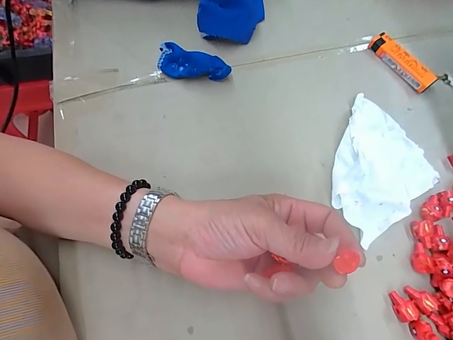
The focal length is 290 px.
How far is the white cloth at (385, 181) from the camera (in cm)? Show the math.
Endpoints: (354, 100), (433, 187)
Real size ≈ 11.4 cm
Size in pixels = √((433 − 354)² + (187 − 100)²) = 118 px
Depth = focal length × real size / size in pixels = 290 × 11.4 / 118 = 28.0 cm
